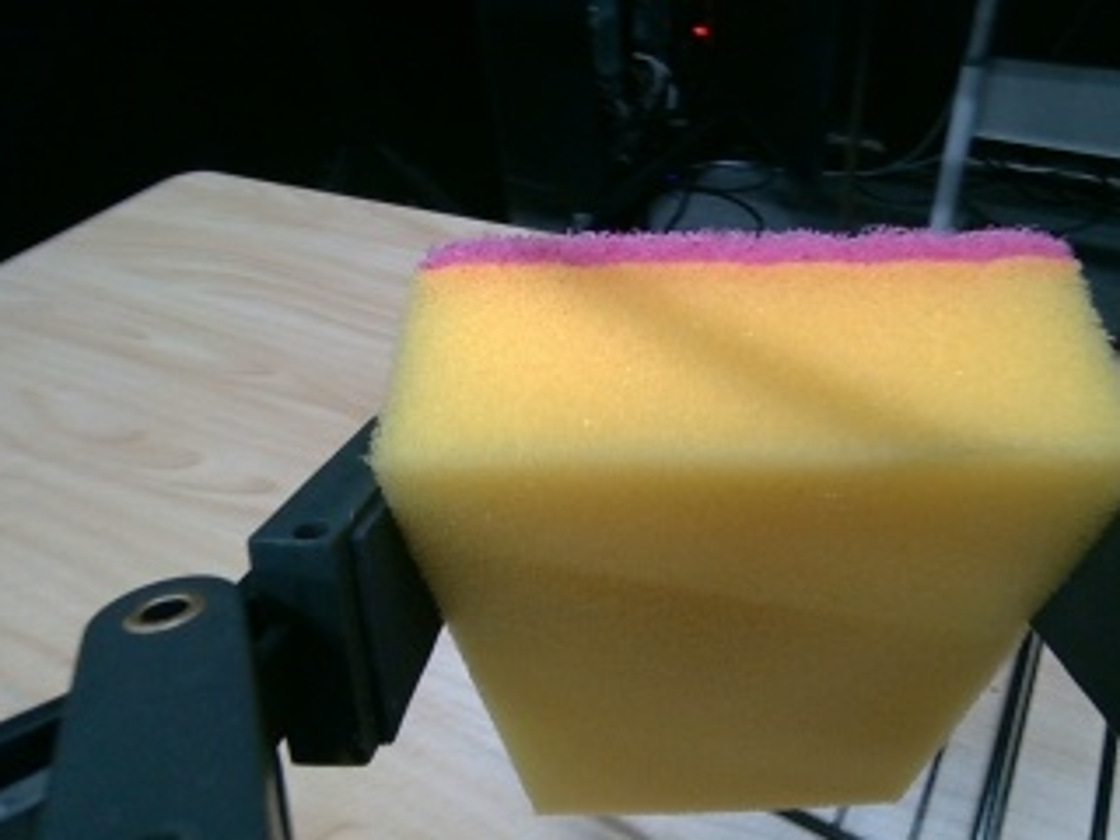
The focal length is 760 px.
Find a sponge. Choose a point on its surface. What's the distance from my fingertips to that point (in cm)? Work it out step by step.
Where the fingertips would meet: pixel (727, 464), depth ≈ 11.2 cm
Sponge: pixel (764, 456), depth ≈ 5.9 cm
Ahead = object depth − fingertip depth = 5.9 − 11.2 = -5.3 cm
Right of the fingertips ≈ -0.1 cm
Down from the fingertips ≈ -0.4 cm
Straight-line distance = √(ahead² + right² + down²) = √((-5.3)² + (-0.1)² + (-0.4)²) = 5.3 cm
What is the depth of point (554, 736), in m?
0.099
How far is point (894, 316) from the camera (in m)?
0.064
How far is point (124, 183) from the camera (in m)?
1.061
